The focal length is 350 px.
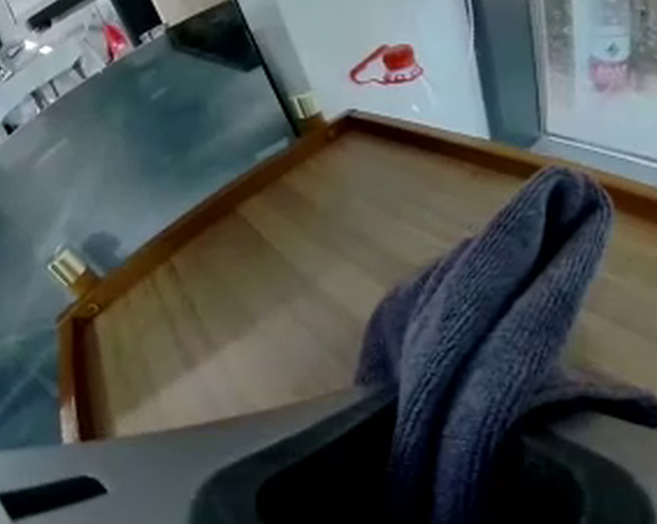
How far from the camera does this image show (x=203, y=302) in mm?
226

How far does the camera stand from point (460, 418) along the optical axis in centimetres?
7.6

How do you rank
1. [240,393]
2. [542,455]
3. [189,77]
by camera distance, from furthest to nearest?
[189,77] → [240,393] → [542,455]

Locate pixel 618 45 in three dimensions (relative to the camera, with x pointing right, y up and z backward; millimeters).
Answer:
(452, 356, -367)

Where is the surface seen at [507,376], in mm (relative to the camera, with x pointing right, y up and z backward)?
(39, -27, -71)

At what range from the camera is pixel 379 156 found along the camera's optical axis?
0.26 m

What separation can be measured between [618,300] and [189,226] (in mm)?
286

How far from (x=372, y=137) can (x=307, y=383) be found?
0.680 feet

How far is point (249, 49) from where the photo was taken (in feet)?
0.93

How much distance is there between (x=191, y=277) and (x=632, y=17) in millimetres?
670

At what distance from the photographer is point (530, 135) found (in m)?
0.50

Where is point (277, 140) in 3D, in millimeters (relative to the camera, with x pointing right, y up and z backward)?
(-53, 116, -335)

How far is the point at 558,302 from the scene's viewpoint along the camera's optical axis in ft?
0.24

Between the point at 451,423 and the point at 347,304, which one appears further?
the point at 347,304

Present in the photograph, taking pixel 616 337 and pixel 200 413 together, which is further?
pixel 200 413

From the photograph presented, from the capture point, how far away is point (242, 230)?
0.861 feet

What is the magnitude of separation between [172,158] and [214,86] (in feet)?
0.23

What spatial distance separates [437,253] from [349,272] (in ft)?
0.16

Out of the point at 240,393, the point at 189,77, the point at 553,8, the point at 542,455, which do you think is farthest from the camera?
the point at 553,8

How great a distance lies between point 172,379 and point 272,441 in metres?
0.14

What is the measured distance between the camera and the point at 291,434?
7.7 cm

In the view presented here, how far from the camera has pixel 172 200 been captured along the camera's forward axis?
31.5 centimetres

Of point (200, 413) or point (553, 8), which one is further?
point (553, 8)
